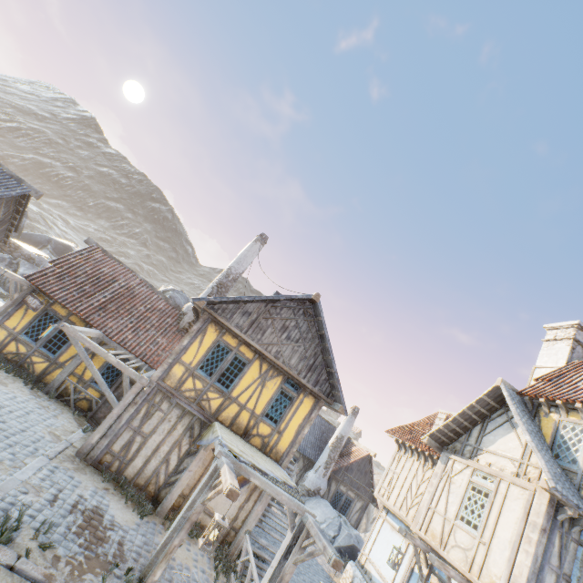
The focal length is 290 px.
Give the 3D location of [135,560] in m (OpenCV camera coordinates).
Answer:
(-3.72, 6.42, 6.95)

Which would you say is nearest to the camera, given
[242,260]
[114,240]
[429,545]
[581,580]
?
[581,580]

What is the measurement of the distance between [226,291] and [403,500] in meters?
13.2

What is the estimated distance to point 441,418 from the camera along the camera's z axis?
1531cm

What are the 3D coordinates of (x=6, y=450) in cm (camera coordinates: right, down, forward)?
(-723, 403, 740)

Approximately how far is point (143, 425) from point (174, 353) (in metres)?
2.48

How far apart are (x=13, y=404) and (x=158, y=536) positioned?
619cm

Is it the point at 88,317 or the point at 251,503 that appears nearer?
the point at 251,503

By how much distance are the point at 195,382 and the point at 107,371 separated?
15.6ft

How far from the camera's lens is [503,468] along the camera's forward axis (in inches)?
373

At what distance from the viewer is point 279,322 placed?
11.5 metres

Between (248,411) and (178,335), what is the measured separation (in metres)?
5.92

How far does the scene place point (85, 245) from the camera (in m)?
63.2

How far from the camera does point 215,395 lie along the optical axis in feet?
34.6

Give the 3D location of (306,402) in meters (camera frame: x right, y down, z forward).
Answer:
(0.59, 4.36, 11.48)

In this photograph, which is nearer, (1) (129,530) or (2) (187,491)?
(1) (129,530)

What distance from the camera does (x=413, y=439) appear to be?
14.7m

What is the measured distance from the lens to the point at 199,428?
33.6 ft

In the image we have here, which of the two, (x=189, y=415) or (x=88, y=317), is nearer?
(x=189, y=415)

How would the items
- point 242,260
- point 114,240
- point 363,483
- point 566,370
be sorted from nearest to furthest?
1. point 566,370
2. point 242,260
3. point 363,483
4. point 114,240

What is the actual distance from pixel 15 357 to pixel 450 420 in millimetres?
17340

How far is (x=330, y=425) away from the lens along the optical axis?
24.9 metres

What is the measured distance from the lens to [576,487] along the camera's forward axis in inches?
311
